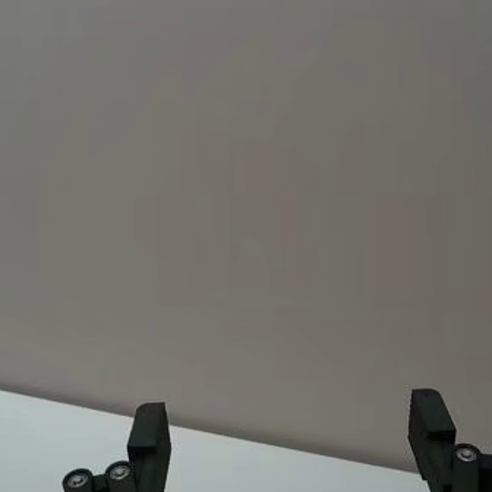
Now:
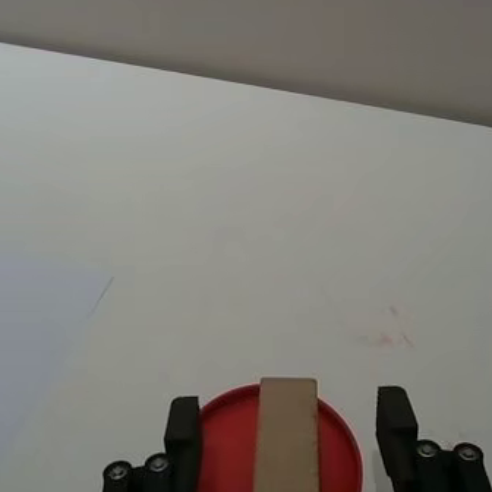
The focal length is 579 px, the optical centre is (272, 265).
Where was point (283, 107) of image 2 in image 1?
[318, 473]
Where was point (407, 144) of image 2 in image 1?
out of view
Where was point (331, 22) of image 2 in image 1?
[356, 407]
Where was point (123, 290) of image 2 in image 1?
out of view
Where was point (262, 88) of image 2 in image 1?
[299, 452]
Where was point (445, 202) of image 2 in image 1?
out of view
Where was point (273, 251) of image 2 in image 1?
out of view
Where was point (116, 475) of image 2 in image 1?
on the gripper
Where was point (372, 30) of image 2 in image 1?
[389, 414]
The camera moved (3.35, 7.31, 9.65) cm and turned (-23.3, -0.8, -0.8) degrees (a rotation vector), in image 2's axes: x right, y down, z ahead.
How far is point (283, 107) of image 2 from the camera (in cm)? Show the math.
Same point in image 1: (318, 473)
Lens distortion: small
Without the rotation = (318, 473) rotated by (23.3, 0.8, 0.8) degrees = (322, 230)
Shift in y = 230 - 107 = 123 px
Pixels from centre = 230 - 265 = -35 px
Depth = (focal length * move down - pixels from centre * move ahead) / shift = (579 * 7.31 - (-35) * 9.65) / 123 = (4232.49 - (-337.75)) / 123 = 4570.24 / 123 = 37.2 cm
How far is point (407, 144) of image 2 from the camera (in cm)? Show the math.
Same point in image 1: out of view, so can't triangulate
Depth by eye ≈ 34.3 cm
